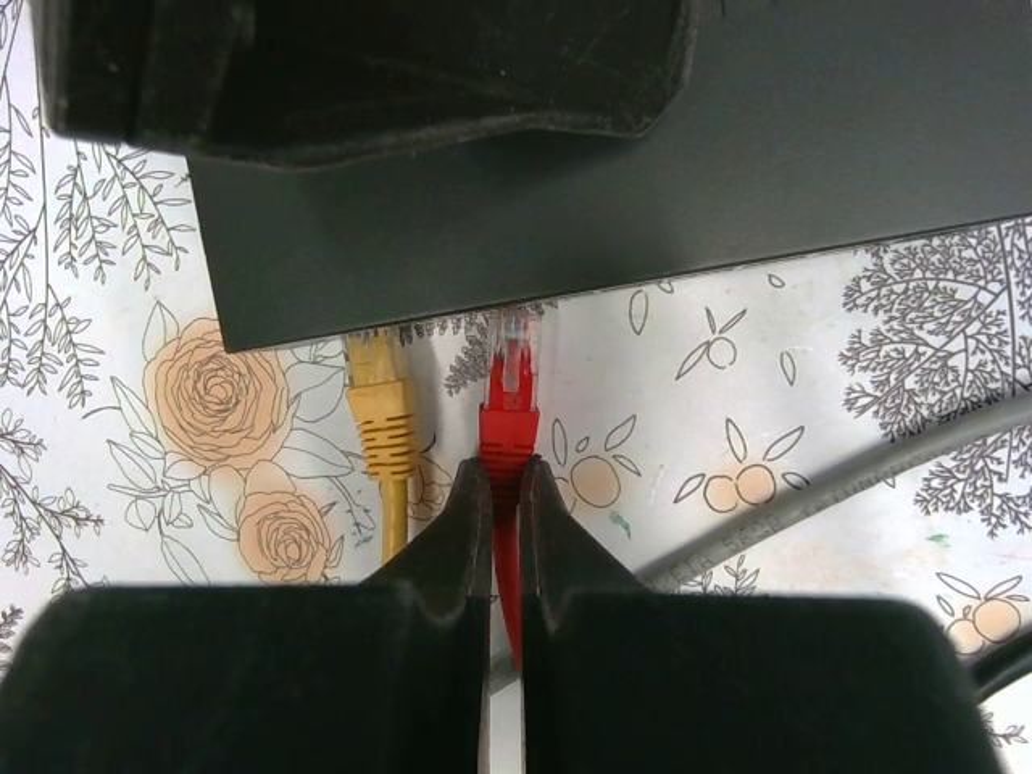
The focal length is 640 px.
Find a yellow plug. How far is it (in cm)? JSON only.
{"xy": [381, 395], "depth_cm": 13.7}
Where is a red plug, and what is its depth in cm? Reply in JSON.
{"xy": [507, 411], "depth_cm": 14.0}
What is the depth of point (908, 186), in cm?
11.1
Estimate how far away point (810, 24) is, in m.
0.111
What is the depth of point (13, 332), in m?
0.170
